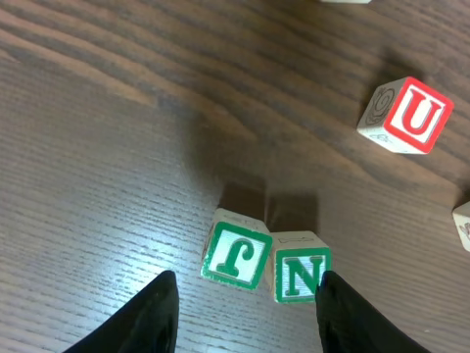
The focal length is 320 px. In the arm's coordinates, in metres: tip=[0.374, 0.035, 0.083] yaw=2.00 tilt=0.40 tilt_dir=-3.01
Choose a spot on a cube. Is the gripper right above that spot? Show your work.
Cube: pixel (237, 248)
Where the gripper would land: (227, 236)
Error right in the picture ≈ 0.006 m
Error up in the picture ≈ -0.007 m
Picture right, in the arm's axes = (cos(yaw), sin(yaw)) = (cos(2.00), sin(2.00)) = (-0.416, 0.909)
Picture up, in the arm's axes = (-sin(yaw), cos(yaw)) = (-0.909, -0.416)
Move = error right × picture right + error up × picture up = 0.006 × (-0.416, 0.909) + (-0.007) × (-0.909, -0.416) = (0.004, 0.008) m
New position = tip + move = (0.374, 0.035) + (0.004, 0.008) = (0.378, 0.043) m
Length of the move = √(0.004² + 0.008²) = 0.009 m
Lined up (within 0.02 m)? 0.009 < 0.02, so yes
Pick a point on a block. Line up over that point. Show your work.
Block: pixel (404, 118)
Where the gripper would land: (227, 236)
Error right in the picture ≈ 0.090 m
Error up in the picture ≈ 0.059 m
Picture right, in the arm's axes = (cos(yaw), sin(yaw)) = (cos(2.00), sin(2.00)) = (-0.416, 0.909)
Picture up, in the arm's axes = (-sin(yaw), cos(yaw)) = (-0.909, -0.416)
Move = error right × picture right + error up × picture up = 0.090 × (-0.416, 0.909) + 0.059 × (-0.909, -0.416) = (-0.091, 0.057) m
New position = tip + move = (0.374, 0.035) + (-0.091, 0.057) = (0.283, 0.092) m
Length of the move = √((-0.091)² + 0.057²) = 0.107 m
Lined up before the move (within 0.02 m)? 0.107 ≥ 0.02, so no
